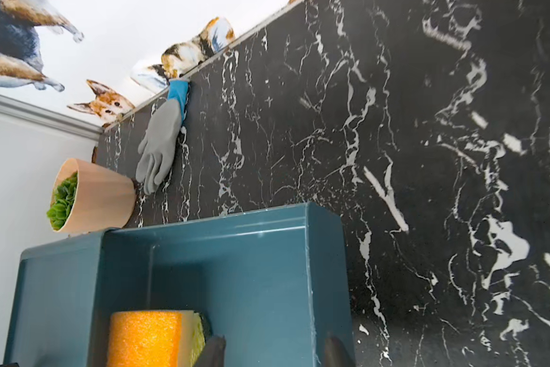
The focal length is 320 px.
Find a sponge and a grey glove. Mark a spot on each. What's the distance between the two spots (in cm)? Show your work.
Sponge: at (156, 343), depth ≈ 22.9 cm
Grey glove: at (159, 142), depth ≈ 62.4 cm
Gap across the image ≈ 21.9 cm
Depth gap = 62.4 - 22.9 = 39.5 cm
Straight-line distance = √(gap across the image² + depth gap²) = √(21.9² + 39.5²) = 45.2 cm
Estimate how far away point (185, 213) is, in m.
0.565
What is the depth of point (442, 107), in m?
0.325
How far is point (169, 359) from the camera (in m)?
0.224
